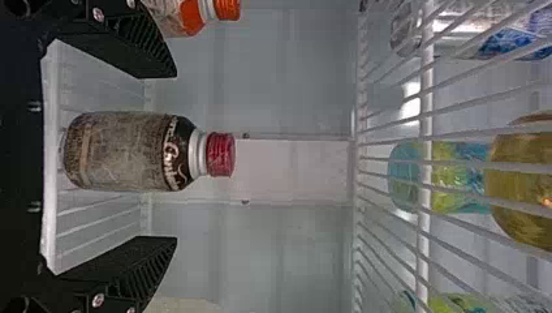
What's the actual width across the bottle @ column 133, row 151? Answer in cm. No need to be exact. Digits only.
6
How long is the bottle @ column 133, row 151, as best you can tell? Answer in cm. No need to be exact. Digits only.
13
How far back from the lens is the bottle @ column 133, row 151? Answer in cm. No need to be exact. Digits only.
21
